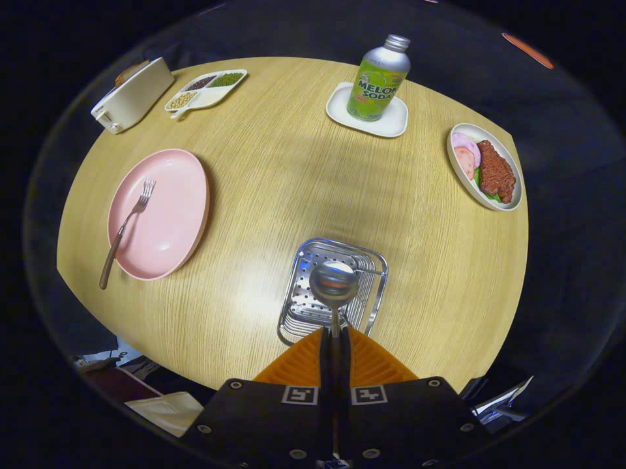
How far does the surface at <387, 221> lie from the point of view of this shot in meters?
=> 0.265 meters
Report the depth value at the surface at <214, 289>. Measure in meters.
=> 0.242 meters
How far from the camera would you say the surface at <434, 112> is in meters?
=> 0.315 meters
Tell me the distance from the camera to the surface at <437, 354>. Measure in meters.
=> 0.231 meters
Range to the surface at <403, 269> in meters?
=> 0.254 meters
